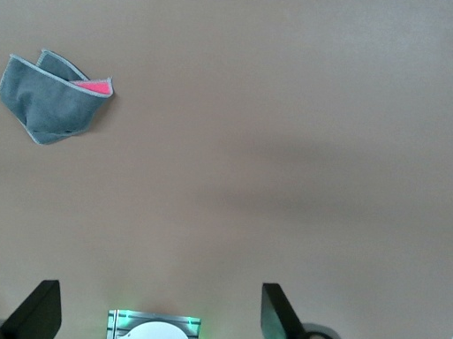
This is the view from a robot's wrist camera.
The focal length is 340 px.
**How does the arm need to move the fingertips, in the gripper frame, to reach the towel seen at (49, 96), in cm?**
left by 19.8 cm, up by 12.2 cm and forward by 38.3 cm

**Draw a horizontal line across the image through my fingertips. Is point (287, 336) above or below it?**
below

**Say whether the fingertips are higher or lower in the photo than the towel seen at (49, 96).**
lower

